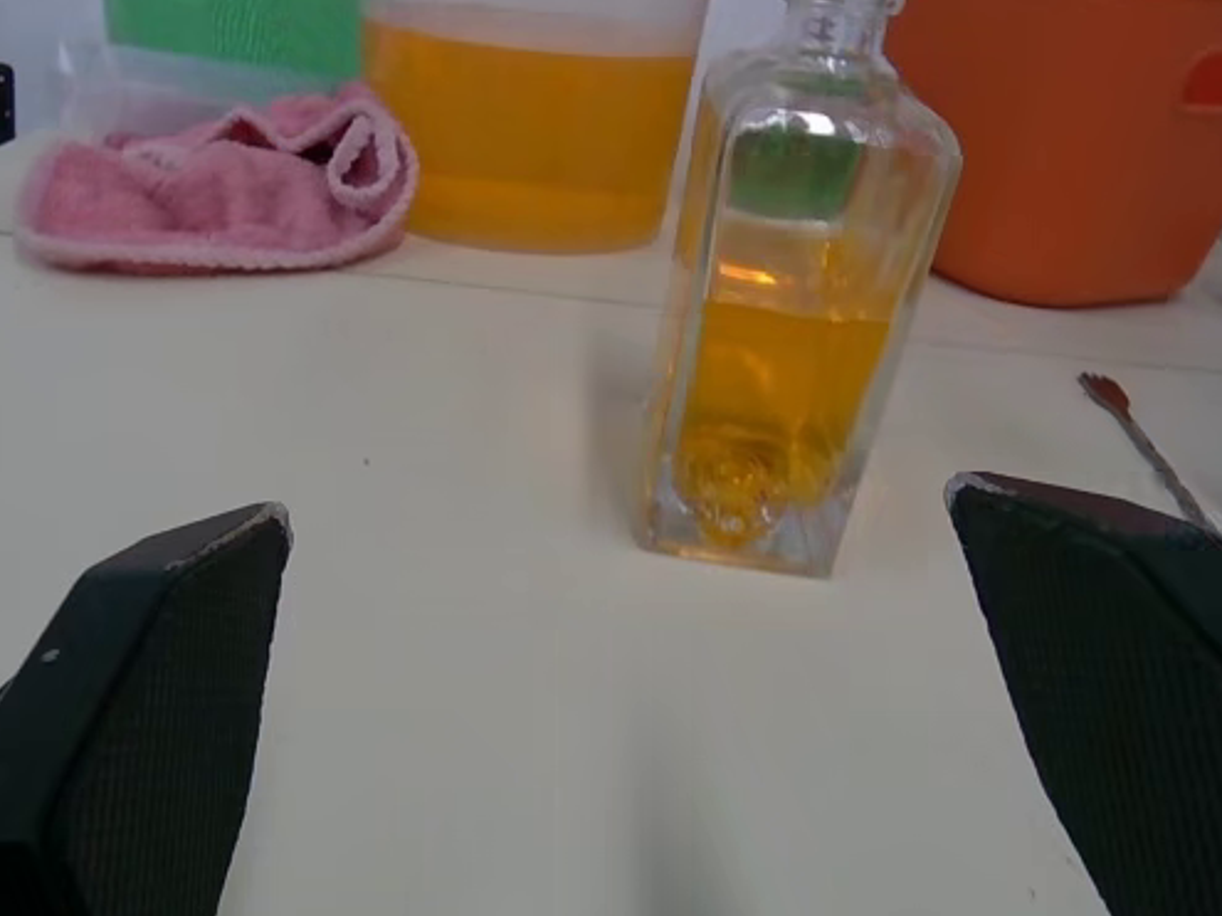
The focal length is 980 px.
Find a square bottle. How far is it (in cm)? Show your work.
Pixel: (793, 260)
Endpoints: (682, 212), (931, 252)
Span in the image = √((931 - 682)² + (252 - 212)²) = 252 px
True span ≈ 5.9 cm
Distance from the camera = focal length · true span / span in the image = 980 · 5.9 / 252 = 22.9 cm
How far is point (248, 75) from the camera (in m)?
0.505
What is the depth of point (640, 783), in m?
0.187
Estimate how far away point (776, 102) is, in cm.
21.8
